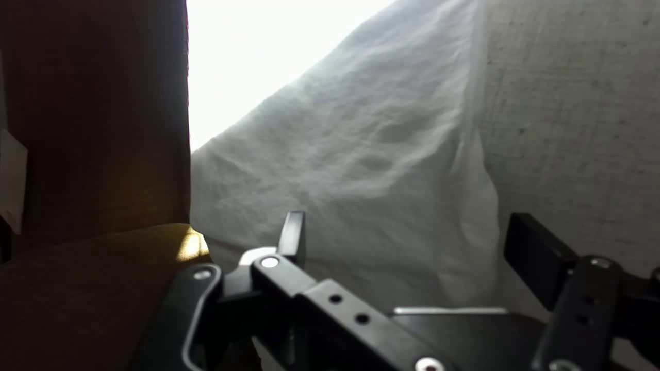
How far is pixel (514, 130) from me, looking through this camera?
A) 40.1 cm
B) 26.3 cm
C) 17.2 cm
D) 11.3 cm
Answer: C)
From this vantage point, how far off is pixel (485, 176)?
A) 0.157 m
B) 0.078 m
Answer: A)
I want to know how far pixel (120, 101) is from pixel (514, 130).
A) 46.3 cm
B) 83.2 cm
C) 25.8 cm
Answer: B)
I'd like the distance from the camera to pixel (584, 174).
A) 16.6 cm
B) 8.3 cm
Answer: A)
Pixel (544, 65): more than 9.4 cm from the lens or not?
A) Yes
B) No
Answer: A)
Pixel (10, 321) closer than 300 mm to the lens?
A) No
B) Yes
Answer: A)
